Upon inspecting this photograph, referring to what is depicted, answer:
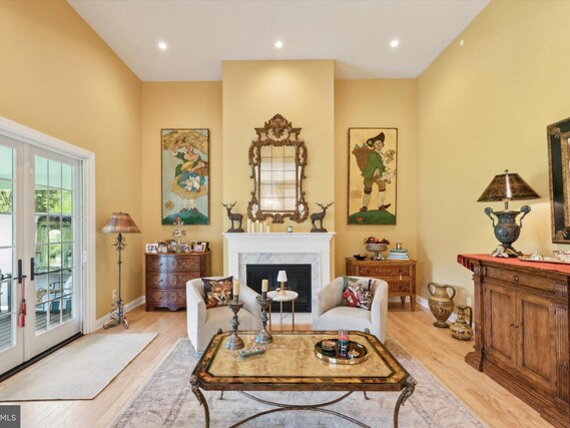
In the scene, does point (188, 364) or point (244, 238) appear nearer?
point (188, 364)

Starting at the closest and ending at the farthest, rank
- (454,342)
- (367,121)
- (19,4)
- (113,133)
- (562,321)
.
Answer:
1. (562,321)
2. (19,4)
3. (454,342)
4. (113,133)
5. (367,121)

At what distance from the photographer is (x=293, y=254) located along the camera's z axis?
486 cm

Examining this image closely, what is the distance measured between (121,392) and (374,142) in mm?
5228

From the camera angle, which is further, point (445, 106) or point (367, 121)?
point (367, 121)

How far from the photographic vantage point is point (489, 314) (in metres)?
3.01

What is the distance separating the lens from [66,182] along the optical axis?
12.0ft

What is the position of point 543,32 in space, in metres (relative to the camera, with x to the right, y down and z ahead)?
(2.54, -1.79, 3.05)

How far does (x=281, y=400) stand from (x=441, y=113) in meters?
4.69

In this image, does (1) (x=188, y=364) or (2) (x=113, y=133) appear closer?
(1) (x=188, y=364)

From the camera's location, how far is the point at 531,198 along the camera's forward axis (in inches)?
117

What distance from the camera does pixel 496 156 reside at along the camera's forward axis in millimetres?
3712

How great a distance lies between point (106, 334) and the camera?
387 cm

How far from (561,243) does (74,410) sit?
174 inches

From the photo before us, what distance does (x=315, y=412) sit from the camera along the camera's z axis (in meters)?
2.34

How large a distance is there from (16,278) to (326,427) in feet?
10.7

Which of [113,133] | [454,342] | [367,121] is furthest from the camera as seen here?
[367,121]

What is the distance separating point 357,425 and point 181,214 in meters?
4.44

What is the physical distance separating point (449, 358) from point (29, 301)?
4.58 metres

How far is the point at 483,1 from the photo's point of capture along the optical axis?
3.78 m

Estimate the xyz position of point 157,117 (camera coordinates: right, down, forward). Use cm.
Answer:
(-245, -184, 558)

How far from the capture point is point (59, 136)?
133 inches

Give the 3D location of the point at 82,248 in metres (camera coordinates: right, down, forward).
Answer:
(-2.73, 0.46, 3.87)
